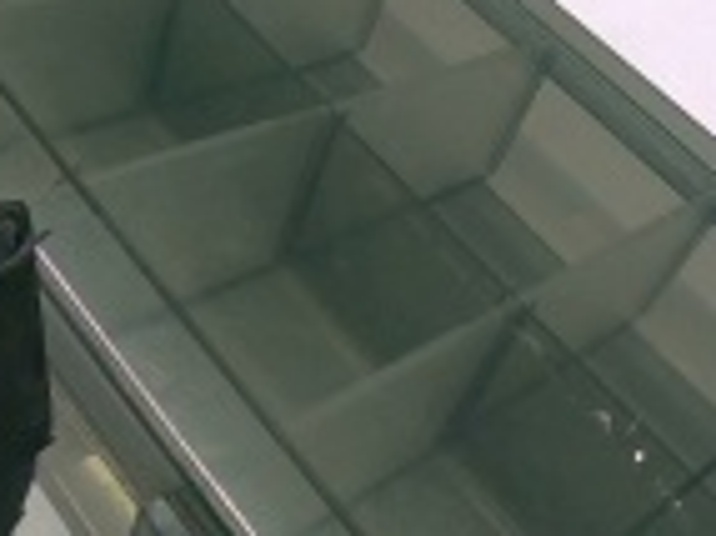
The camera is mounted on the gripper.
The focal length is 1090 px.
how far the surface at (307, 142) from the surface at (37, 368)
11.1 cm

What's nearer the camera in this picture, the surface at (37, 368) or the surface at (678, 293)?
the surface at (37, 368)

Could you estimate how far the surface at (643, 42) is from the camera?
32.9 cm

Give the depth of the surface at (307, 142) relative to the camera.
19.2 cm

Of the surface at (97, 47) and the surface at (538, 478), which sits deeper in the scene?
the surface at (97, 47)

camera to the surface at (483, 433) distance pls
18.9 cm

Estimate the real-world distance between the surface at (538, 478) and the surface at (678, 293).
4.6 cm

